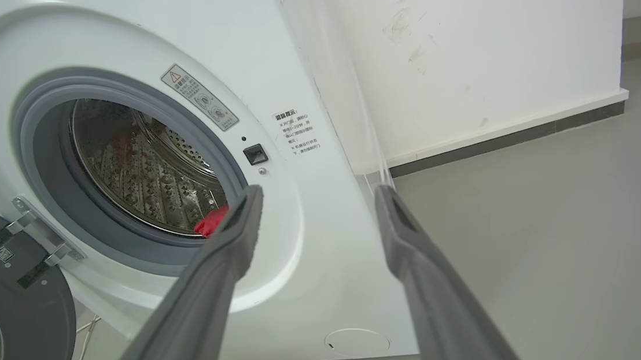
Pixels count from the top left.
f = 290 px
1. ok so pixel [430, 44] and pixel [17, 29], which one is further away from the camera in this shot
Pixel [430, 44].
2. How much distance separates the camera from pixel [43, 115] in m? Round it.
Approx. 0.33 m.
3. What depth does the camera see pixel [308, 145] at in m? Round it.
Approx. 0.29 m.
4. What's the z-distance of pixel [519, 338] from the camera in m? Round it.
Approx. 0.49 m.
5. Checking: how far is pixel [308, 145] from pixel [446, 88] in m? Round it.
Approx. 0.69 m.
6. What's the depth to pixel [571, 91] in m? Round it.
Approx. 0.78 m.
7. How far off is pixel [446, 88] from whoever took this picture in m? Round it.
Approx. 0.82 m.
